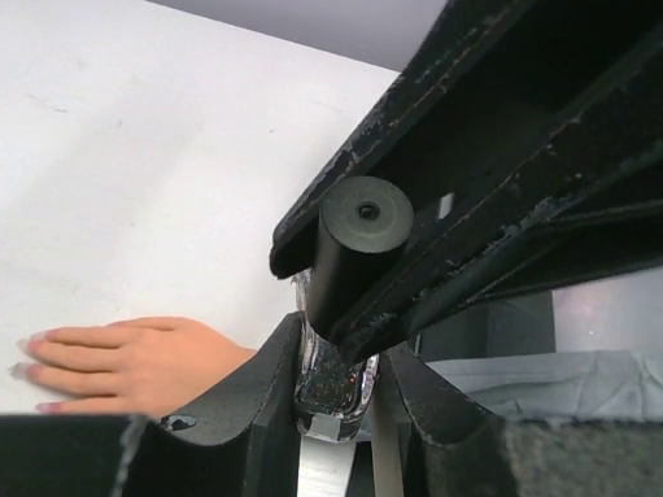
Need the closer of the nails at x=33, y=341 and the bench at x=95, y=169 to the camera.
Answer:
the nails
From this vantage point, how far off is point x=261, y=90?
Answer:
about 67.8 cm
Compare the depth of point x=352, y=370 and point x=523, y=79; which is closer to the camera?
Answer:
point x=523, y=79
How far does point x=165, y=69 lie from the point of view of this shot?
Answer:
about 67.7 cm
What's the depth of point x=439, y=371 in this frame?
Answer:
about 37.6 cm
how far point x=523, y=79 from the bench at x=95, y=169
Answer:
about 53.9 cm
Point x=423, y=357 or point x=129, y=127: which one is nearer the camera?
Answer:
point x=423, y=357
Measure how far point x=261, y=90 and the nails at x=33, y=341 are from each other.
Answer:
about 42.0 cm
